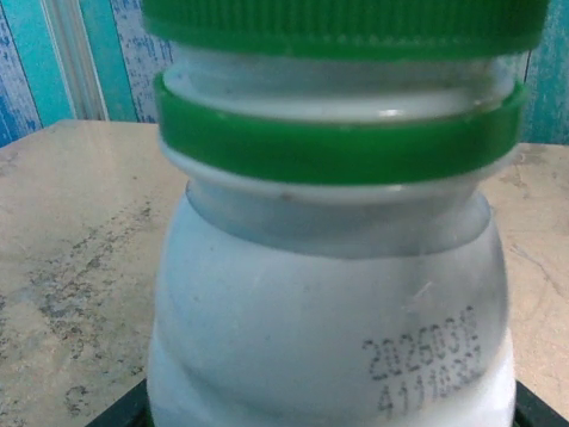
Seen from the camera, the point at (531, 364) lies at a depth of 24.7 centimetres.
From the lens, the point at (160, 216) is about 42.9 centimetres away.
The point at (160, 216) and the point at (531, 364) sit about 31.8 centimetres from each other.
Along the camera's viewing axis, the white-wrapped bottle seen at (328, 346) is 5.4 centimetres out.
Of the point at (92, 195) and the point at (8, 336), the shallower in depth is the point at (8, 336).
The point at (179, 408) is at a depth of 6.4 centimetres.
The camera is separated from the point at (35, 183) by 51.1 centimetres.
